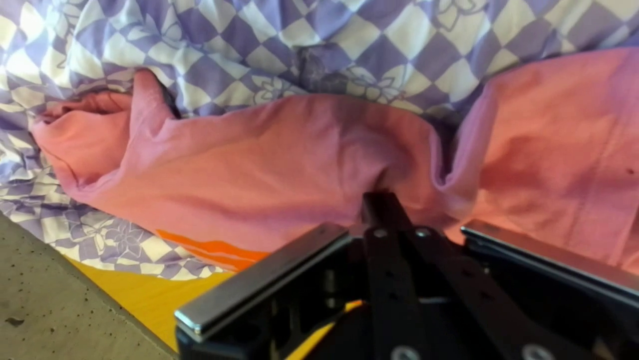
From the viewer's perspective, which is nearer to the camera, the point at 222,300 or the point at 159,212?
the point at 222,300

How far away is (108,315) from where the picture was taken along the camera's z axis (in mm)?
338

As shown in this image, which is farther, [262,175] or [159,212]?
[159,212]

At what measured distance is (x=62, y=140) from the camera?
19.1 centimetres

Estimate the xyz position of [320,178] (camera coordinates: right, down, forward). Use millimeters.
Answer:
(0, -1, 162)

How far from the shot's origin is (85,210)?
0.779ft

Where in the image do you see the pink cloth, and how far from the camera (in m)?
(249, 165), 0.167 m

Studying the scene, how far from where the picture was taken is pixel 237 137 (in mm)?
160

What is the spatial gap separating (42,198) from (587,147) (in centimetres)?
29.0

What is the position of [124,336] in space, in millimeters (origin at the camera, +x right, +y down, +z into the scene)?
(-183, 147, 344)

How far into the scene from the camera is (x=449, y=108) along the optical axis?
154 mm

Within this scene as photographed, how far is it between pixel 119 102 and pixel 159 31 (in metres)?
0.050

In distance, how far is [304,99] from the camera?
153 mm

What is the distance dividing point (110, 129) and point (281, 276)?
0.139 metres

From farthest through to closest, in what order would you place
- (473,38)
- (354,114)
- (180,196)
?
(180,196) > (354,114) > (473,38)

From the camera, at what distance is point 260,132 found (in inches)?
6.28

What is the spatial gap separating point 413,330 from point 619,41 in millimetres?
140

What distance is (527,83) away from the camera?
14.1 centimetres
